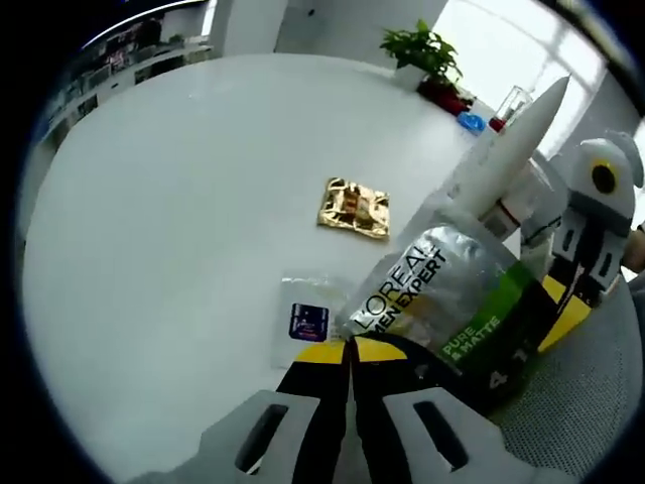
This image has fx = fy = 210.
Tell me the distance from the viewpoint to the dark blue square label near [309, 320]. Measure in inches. It's roughly 4.9 inches from the lens.
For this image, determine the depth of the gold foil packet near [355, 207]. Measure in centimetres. The gold foil packet near [355, 207] sits about 18.6 centimetres away.
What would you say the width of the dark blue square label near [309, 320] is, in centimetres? 2.3 centimetres wide.
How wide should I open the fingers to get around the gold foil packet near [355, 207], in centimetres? Probably around 6.2 centimetres.
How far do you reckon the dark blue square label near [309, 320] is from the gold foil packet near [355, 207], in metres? Roughly 0.105 metres in a straight line.
